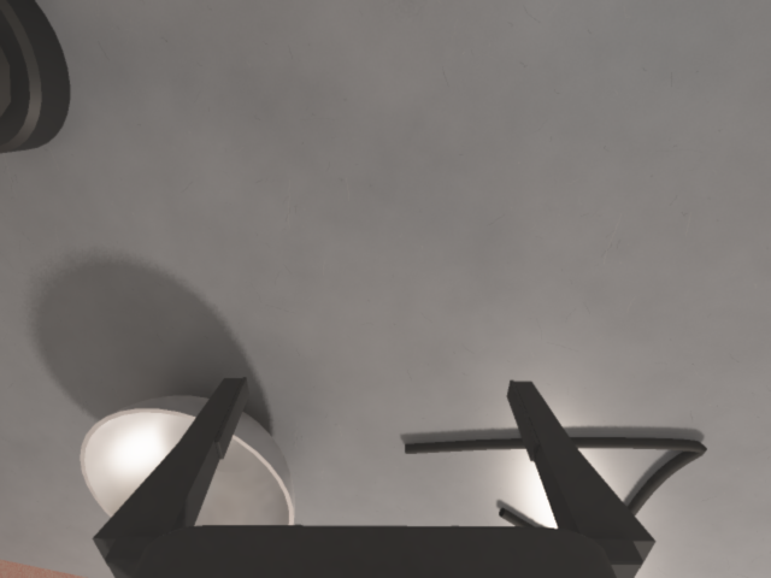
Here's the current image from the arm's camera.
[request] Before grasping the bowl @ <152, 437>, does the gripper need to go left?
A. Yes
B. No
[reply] A
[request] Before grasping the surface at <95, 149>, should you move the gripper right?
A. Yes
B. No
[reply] B
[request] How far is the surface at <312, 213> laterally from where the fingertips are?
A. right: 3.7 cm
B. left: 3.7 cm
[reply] B
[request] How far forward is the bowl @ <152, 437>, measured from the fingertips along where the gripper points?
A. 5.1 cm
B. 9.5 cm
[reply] B
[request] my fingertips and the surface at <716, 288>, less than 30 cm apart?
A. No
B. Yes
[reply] B
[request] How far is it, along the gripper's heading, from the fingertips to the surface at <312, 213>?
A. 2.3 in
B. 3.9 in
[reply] B
